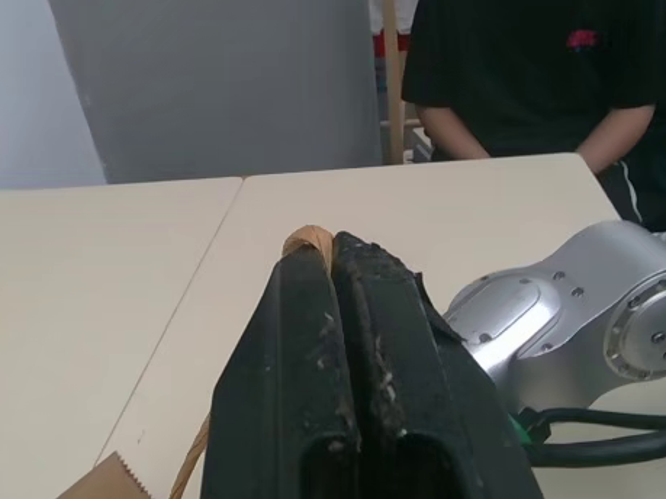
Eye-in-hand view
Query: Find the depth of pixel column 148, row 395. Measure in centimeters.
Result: 41.4 cm
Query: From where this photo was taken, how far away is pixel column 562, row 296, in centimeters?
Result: 23.4 cm
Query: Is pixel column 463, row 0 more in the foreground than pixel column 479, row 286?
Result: no
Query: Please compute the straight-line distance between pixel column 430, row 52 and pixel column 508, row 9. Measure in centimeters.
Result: 14.0 cm
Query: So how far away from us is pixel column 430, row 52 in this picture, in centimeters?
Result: 99.0 cm
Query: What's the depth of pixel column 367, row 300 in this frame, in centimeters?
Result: 7.4 cm
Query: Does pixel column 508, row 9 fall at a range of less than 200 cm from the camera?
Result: yes
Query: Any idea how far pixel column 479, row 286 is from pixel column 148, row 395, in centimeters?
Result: 26.8 cm
